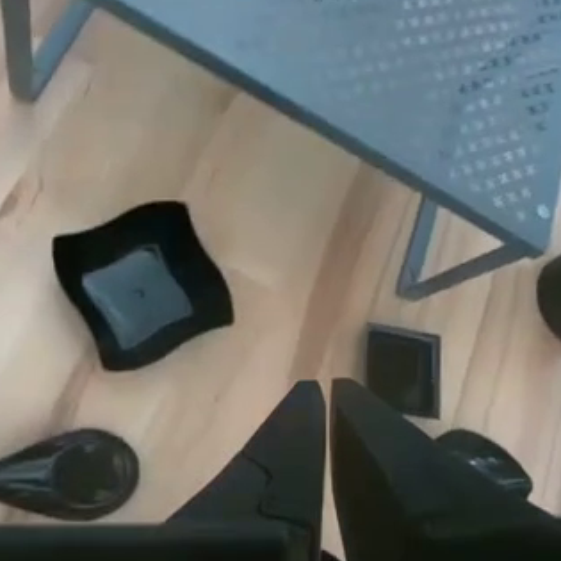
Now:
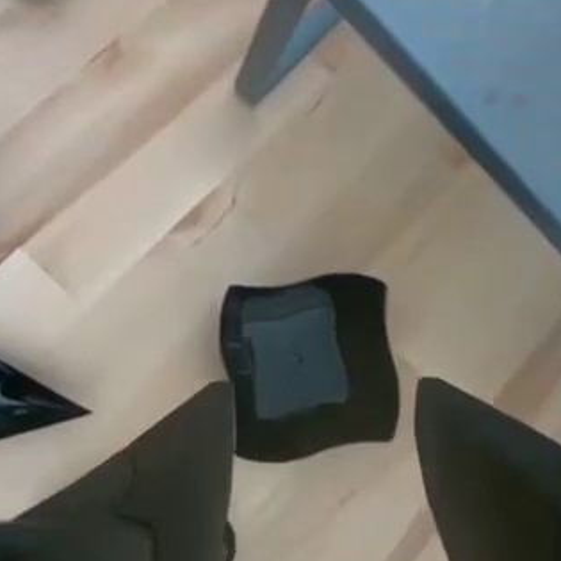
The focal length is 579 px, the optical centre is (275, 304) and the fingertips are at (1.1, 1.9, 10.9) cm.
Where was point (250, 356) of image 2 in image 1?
[98, 301]
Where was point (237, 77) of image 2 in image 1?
[9, 85]
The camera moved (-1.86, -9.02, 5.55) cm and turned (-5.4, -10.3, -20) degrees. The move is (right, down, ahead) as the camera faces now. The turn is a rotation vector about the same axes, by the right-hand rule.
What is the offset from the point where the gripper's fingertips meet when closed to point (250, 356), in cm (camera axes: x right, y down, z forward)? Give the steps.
In image 1: (98, 301)
Lens distortion: small
With the camera's turn undone = (98, 301) rotated by (5.4, 10.3, 20) degrees = (225, 207)
Parallax in y = 207 − 356 = -149 px
Pixels from centre = 207 − 304 = -97 px
Depth = (focal length × move down − pixels from centre × move ahead) / parallax = (579 × (-9.02) − (-97) × 5.55) / (-149) = (-5222.58 − (-538.35)) / (-149) = -4684.23 / (-149) = 31.4 cm
Right of the camera = (x − centre x) × depth / focal length = (250 − 275) × 31.4 / 579 = -1.4 cm
Down from the camera = (y − centre y) × depth / focal length = (356 − 304) × 31.4 / 579 = 2.8 cm
Offset = (right, down, depth) − fingertips = (-1.4, 2.8, 31.4) − (1.1, 1.9, 10.9) = (-2.5, 0.9, 20.5) cm
Between the fingers? no
